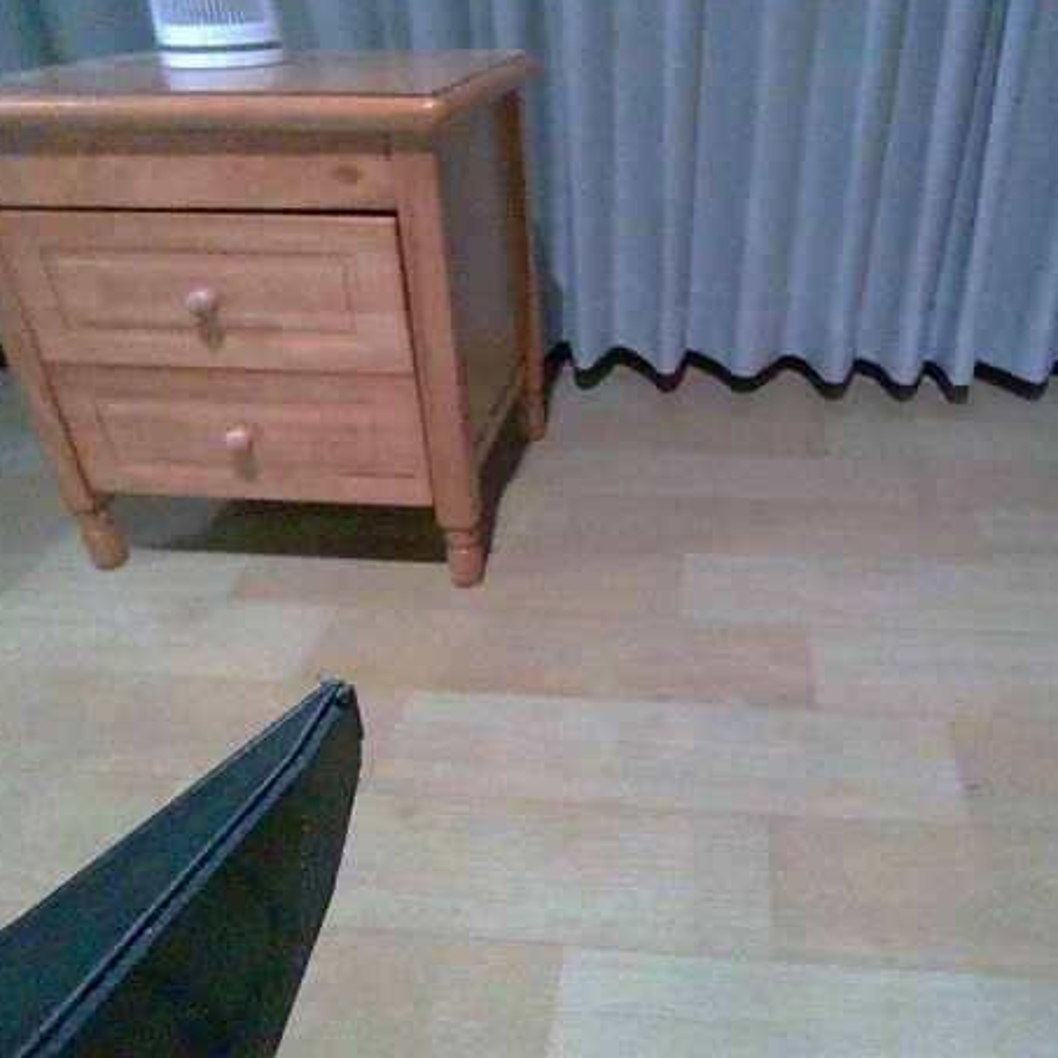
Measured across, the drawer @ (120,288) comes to 144 mm.
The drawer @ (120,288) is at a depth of 844 mm.
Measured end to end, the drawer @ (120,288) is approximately 365 mm.
